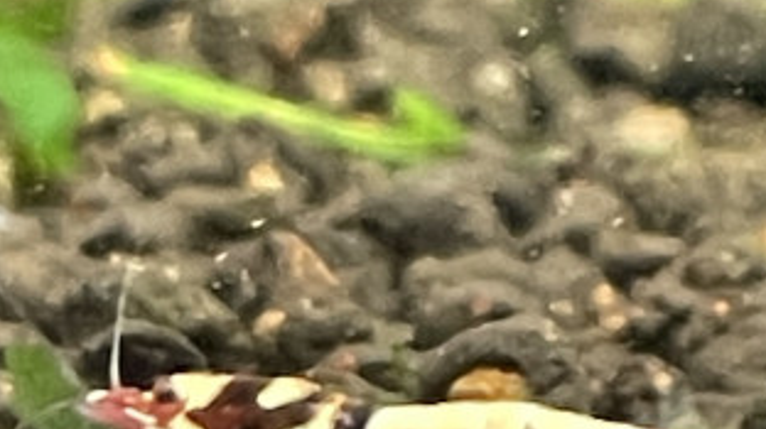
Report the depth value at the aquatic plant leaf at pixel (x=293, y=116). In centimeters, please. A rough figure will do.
13 centimetres
